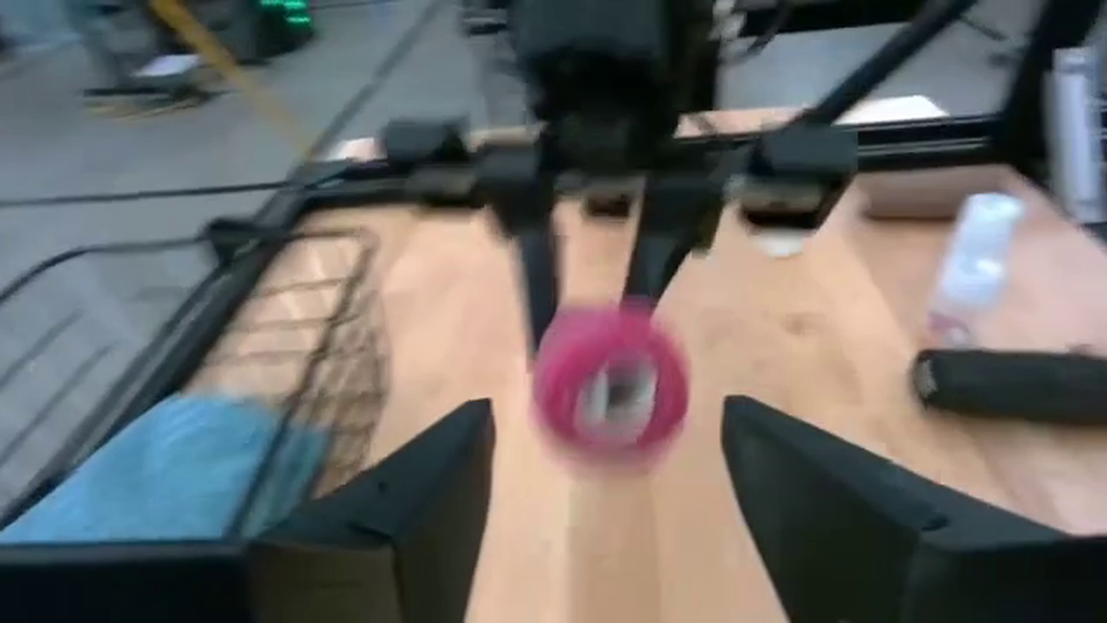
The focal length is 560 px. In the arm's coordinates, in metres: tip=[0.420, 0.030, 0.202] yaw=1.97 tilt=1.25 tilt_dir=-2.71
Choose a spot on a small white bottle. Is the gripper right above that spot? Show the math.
Small white bottle: at (974, 267)
Spot straight below the gripper: below the picture
Gap right in the picture ~ 0.245 m
Gap up in the picture ~ 0.226 m
Picture right, in the arm's axes = (cos(yaw), sin(yaw)) = (cos(1.97), sin(1.97)) = (-0.389, 0.921)
Picture up, in the arm's axes = (-sin(yaw), cos(yaw)) = (-0.921, -0.389)
Move = gap right * picture right + gap up * picture up = 0.245 * (-0.389, 0.921) + 0.226 * (-0.921, -0.389) = (-0.303, 0.138) m
New position = tip + move = (0.420, 0.030) + (-0.303, 0.138) = (0.117, 0.168) m
Length of the move = sqrt((-0.303)**2 + 0.138**2) = 0.333 m
Lined up (within 0.02 m)? 0.333 >= 0.02, so no
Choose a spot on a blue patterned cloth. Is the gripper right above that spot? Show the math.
Blue patterned cloth: at (156, 490)
Spot straight below the gripper: below the picture
Gap right in the picture ~ -0.229 m
Gap up in the picture ~ 0.091 m
Picture right, in the arm's axes = (cos(yaw), sin(yaw)) = (cos(1.97), sin(1.97)) = (-0.389, 0.921)
Picture up, in the arm's axes = (-sin(yaw), cos(yaw)) = (-0.921, -0.389)
Move = gap right * picture right + gap up * picture up = -0.229 * (-0.389, 0.921) + 0.091 * (-0.921, -0.389) = (0.005, -0.246) m
New position = tip + move = (0.420, 0.030) + (0.005, -0.246) = (0.425, -0.216) m
Length of the move = sqrt(0.005**2 + (-0.246)**2) = 0.246 m
Lined up (within 0.02 m)? 0.246 >= 0.02, so no
